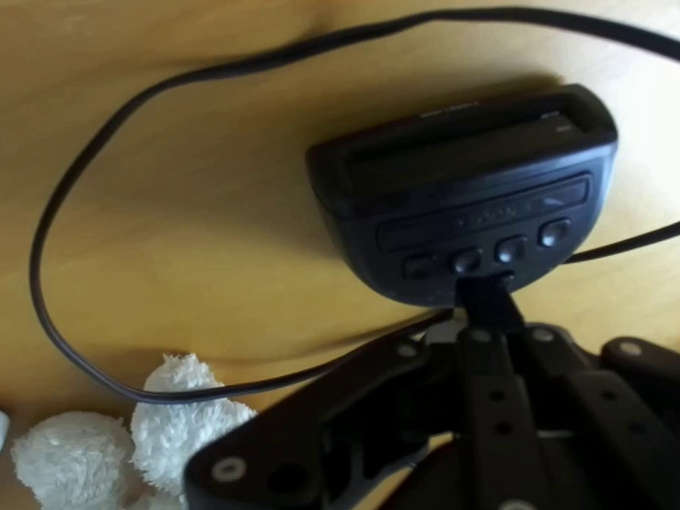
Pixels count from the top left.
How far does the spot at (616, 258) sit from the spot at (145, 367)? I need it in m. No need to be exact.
I'd say 0.21m.
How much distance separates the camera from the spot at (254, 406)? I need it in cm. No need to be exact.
Roughly 23cm.
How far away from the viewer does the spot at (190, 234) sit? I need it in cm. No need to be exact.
It's about 19cm away.
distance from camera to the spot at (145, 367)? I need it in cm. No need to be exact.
Looks like 22cm.
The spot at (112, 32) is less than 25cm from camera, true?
Yes
